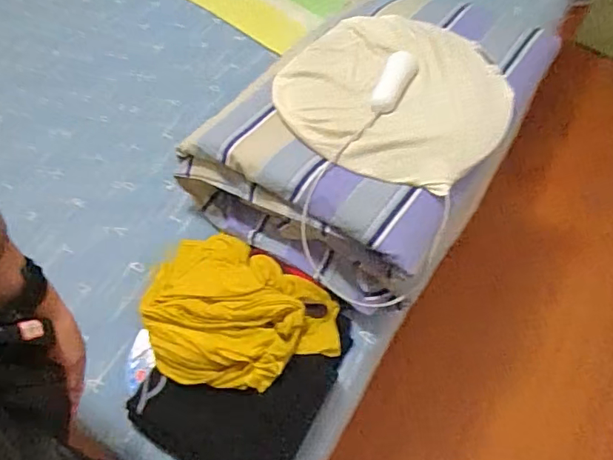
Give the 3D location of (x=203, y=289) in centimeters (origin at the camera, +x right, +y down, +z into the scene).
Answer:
(-16.4, 9.1, 77.4)

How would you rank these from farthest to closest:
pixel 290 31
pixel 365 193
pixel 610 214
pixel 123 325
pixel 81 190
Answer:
pixel 610 214 > pixel 290 31 > pixel 81 190 > pixel 123 325 > pixel 365 193

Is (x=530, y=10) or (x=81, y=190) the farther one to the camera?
(x=530, y=10)

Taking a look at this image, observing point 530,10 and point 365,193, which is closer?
point 365,193

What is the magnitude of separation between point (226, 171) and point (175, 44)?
548 millimetres

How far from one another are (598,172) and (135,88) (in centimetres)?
150.1

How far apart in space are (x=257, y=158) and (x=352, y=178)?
162mm

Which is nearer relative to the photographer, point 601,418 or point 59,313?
point 59,313

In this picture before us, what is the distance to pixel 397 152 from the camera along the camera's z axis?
0.778 m

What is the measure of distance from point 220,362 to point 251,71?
708 millimetres

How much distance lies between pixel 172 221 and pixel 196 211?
0.052 meters

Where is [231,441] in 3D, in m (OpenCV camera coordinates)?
(-0.111, 0.305, 0.739)

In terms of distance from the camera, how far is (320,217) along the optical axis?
0.755 meters

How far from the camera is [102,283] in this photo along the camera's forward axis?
882 mm

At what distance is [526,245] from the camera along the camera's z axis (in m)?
1.620

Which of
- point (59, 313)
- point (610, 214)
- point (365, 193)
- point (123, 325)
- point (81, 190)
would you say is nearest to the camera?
point (59, 313)

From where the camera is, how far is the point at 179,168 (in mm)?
882

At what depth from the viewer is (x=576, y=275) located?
1.539 meters

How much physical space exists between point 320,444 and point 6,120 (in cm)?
94.9

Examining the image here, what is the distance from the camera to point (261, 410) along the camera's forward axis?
0.757 m

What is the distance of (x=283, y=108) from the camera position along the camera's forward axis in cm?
82.0

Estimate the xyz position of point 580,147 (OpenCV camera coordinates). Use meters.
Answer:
(0.957, -0.295, 1.686)

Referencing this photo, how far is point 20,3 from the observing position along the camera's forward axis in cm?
127.8
